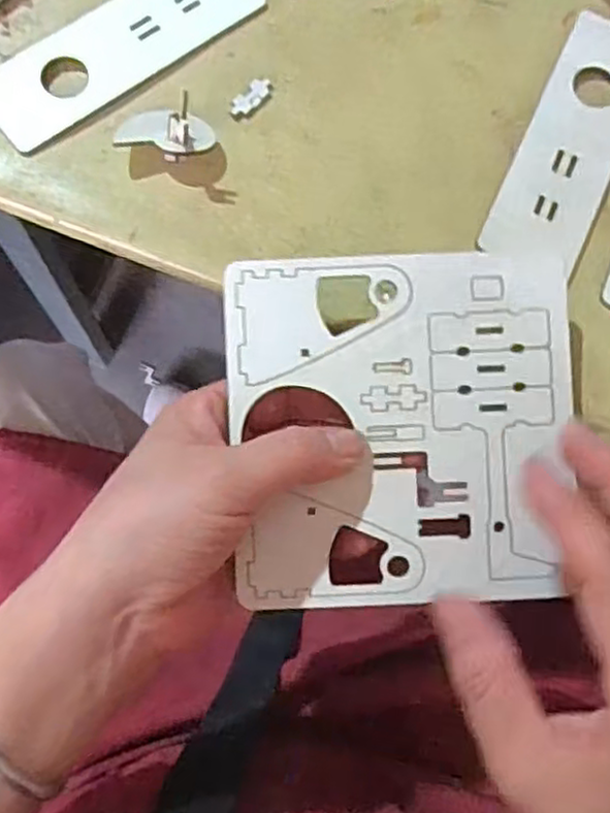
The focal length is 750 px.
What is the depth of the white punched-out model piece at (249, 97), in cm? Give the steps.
Edge pixels: (232, 117), (270, 80)
Actual size ≈ 2.6 cm
Size in the image = √((270 - 232)² + (117 - 80)²) = 53 px
Depth = focal length · actual size / size in the image = 750 · 2.6 / 53 = 36.8 cm
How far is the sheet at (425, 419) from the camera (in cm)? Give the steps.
Edge pixels: (397, 255), (397, 605)
Actual size ≈ 14.5 cm
Size in the image = 605 - 255 = 350 px
Depth = focal length · actual size / size in the image = 750 · 14.5 / 350 = 31.1 cm
